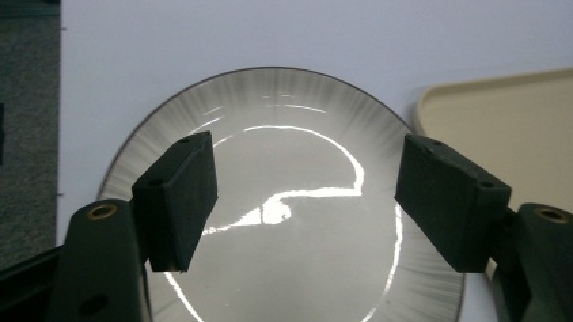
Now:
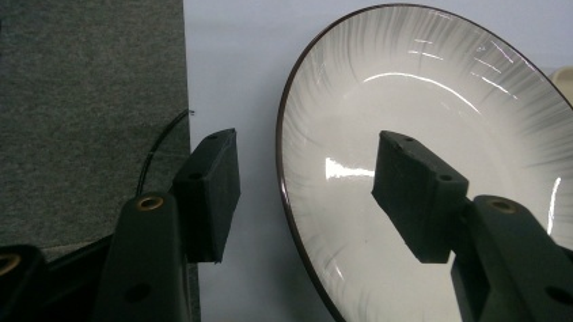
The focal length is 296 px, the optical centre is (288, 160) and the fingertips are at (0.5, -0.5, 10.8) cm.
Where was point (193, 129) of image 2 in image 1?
[60, 210]
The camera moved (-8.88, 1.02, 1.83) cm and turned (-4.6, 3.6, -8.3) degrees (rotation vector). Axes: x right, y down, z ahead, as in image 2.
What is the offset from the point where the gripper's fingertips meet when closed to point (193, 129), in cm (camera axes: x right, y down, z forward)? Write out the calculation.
In image 1: (60, 210)
Lens distortion: small
Without the rotation = (60, 210) rotated by (4.6, -3.6, 8.3) degrees = (27, 152)
Disparity in x = 27 - 193 = -166 px
Pixels from centre = 27 - 288 = -261 px
Depth = (focal length * move right - pixels from centre * move ahead) / disparity = (296 * (-8.88) - (-261) * 1.83) / (-166) = (-2628.48 - (-477.63)) / (-166) = -2150.85 / (-166) = 13.0 cm
Right of the camera = (x - centre x) * depth / focal length = (193 - 288) * 13.0 / 296 = -4.2 cm
Down from the camera = (y - centre y) * depth / focal length = (129 - 160) * 13.0 / 296 = -1.4 cm
Offset = (right, down, depth) - fingertips = (-4.2, -1.4, 13.0) - (0.5, -0.5, 10.8) = (-4.7, -0.9, 2.2) cm
Would the fingertips close on that exact spot? no
